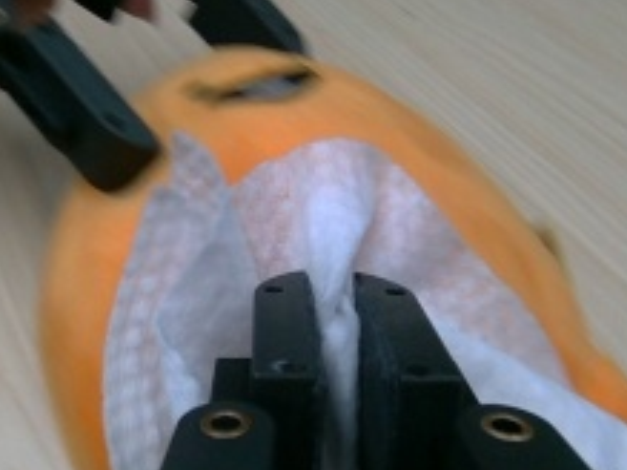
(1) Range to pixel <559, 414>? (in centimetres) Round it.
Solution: 10 centimetres, roughly.
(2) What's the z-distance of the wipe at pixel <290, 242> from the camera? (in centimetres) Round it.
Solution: The camera is 11 centimetres from the wipe at pixel <290, 242>.
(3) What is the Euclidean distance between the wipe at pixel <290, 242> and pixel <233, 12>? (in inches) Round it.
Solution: Estimated: 4 inches.
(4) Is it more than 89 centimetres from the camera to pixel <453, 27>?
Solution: No.
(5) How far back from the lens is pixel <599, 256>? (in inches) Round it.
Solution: Depth: 10 inches.
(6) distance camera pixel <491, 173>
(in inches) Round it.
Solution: It's 11 inches away.
